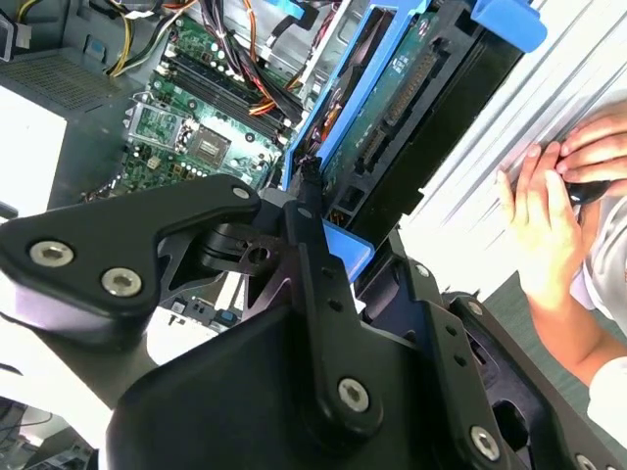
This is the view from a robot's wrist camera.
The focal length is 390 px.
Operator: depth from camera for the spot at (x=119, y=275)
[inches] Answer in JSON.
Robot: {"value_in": 2.6}
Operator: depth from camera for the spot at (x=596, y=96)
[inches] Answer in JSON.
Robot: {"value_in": 17.1}
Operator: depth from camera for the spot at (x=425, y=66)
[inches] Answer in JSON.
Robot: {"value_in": 4.3}
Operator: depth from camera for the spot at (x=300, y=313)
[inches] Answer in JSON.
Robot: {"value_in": 3.1}
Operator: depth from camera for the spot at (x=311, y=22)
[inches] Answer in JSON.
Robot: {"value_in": 10.0}
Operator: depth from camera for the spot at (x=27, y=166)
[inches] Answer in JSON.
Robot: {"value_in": 13.9}
